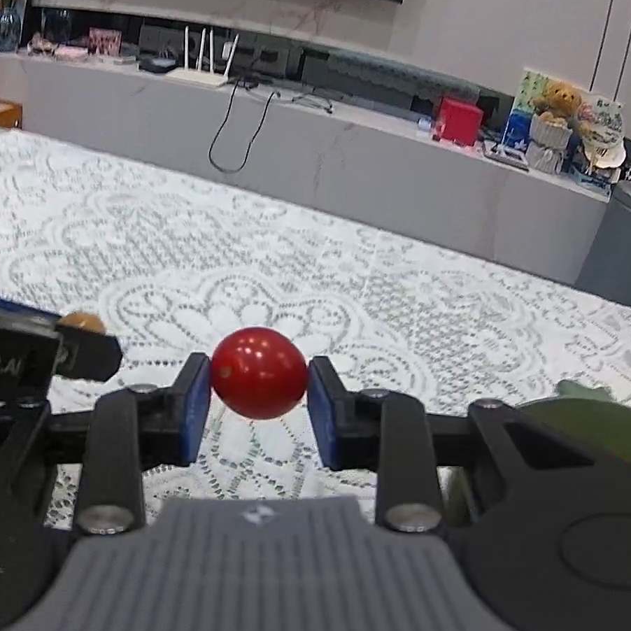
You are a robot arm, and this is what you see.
**Question:** Which is nearer to us in this shot, the green bowl or the red tomato?
**Answer:** red tomato

**Question:** open gripper how much for the red tomato? Give it in millimeters.
**Answer:** 27

**Question:** What's the camera depth reading for the long white console? Give it in millimeters.
**Answer:** 1558

**Question:** Measure the red tomato at (259, 371) to the green bowl at (627, 434), straight line. Give it in millimeters.
**Answer:** 206

